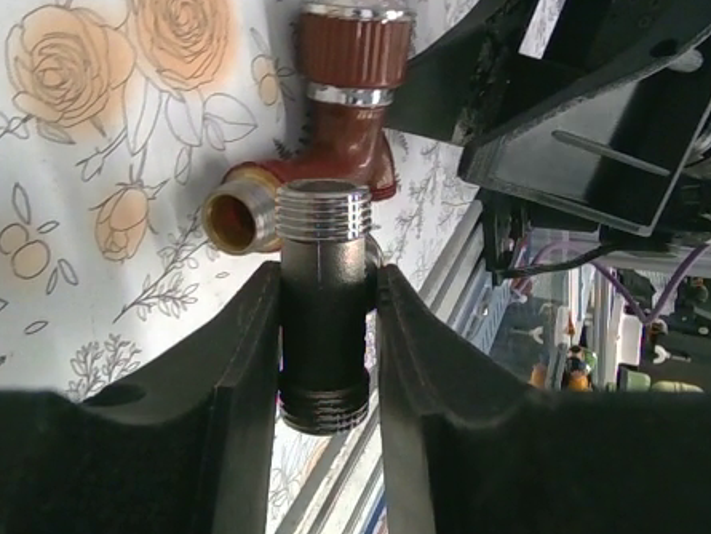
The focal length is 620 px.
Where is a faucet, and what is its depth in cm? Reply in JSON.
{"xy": [349, 107], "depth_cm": 20.8}
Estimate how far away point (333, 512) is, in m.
0.27
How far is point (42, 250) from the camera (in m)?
0.13
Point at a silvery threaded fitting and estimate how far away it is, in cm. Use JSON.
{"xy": [326, 283], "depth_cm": 12.3}
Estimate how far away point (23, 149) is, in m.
0.13
